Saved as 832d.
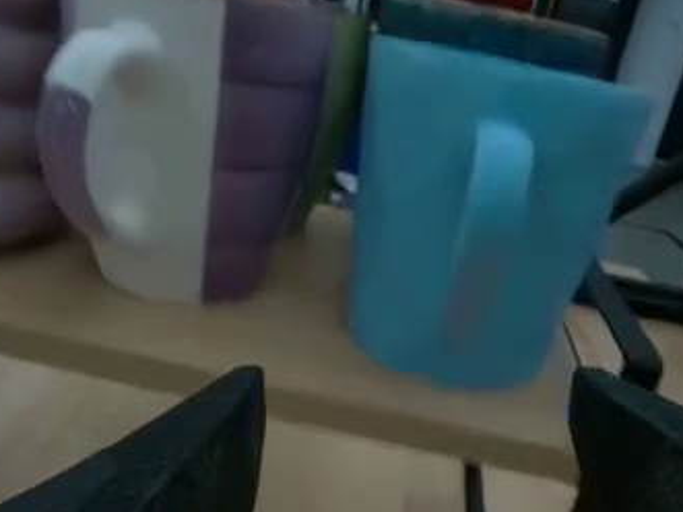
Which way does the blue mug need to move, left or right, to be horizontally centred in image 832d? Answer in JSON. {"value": "left"}
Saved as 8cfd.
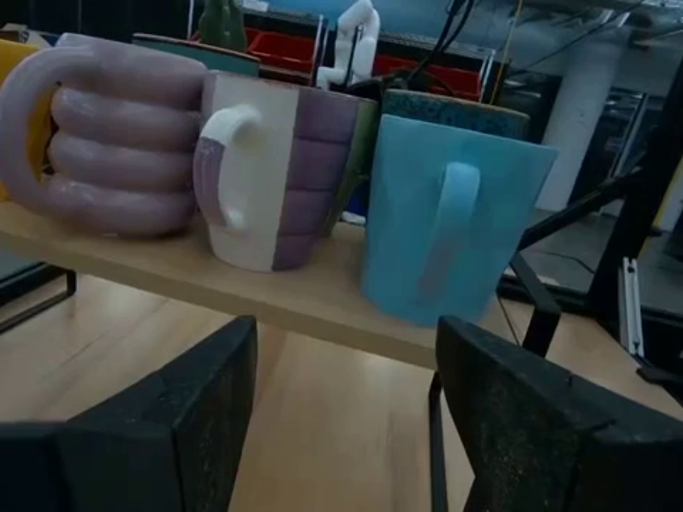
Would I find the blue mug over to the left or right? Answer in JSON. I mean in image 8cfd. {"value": "right"}
